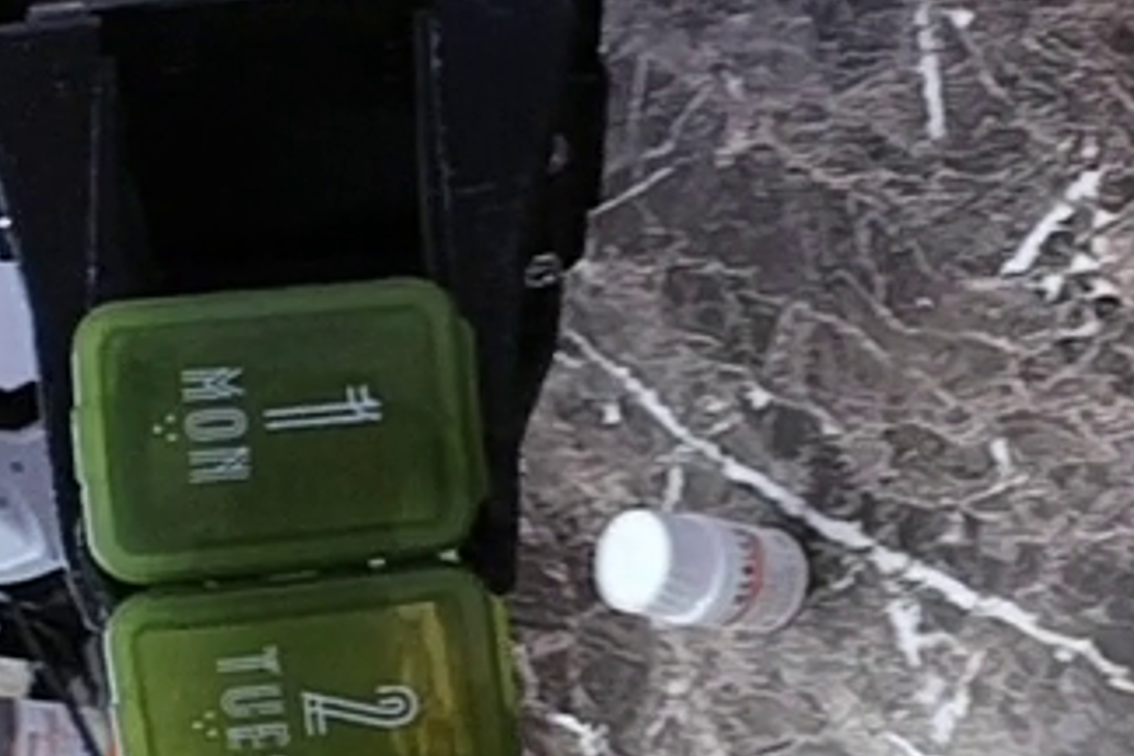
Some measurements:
> If x were measured leftward from the right edge, which of the green container at (320, 715) and the image centre would have the higher x, the centre or the object?
the object
> If the camera had to face the green container at (320, 715) squarely, which way would it rotate, right or left?
left
